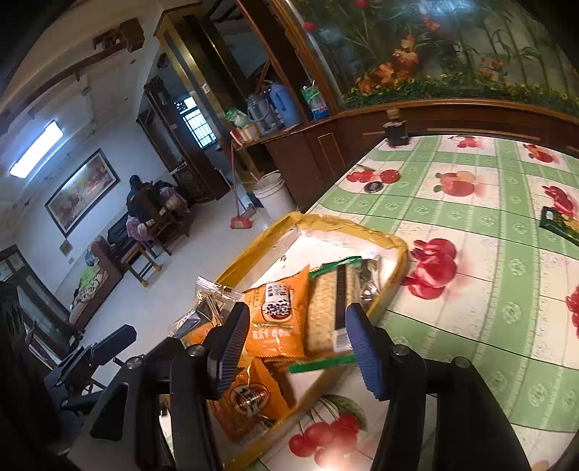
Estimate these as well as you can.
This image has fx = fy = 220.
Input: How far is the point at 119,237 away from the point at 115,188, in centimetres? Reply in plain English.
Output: Taking depth into account, the point at 119,237 and the point at 115,188 are 111.5 centimetres apart.
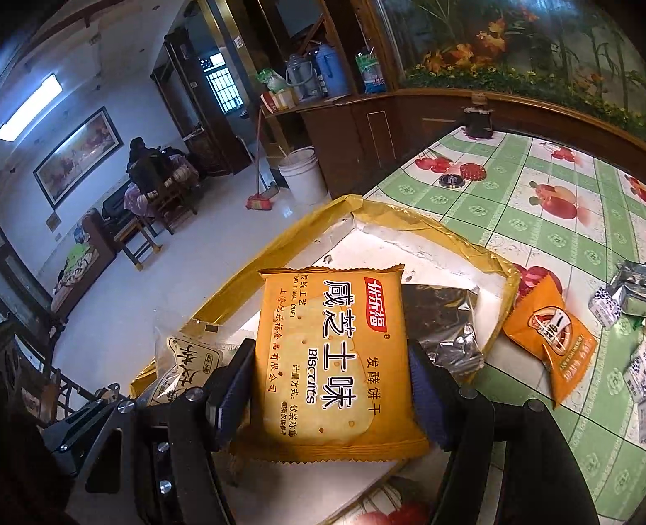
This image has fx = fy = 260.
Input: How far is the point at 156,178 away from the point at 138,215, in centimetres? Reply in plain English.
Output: Taking depth into account, the point at 156,178 and the point at 138,215 are 49.9 centimetres apart.
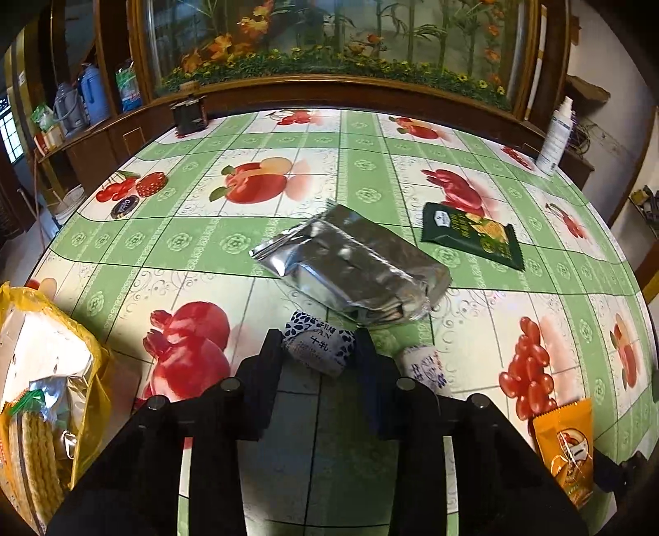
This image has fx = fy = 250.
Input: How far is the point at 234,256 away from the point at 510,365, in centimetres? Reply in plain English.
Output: Taking depth into account, the point at 234,256 and the point at 510,365 are 19.2 centimetres apart.
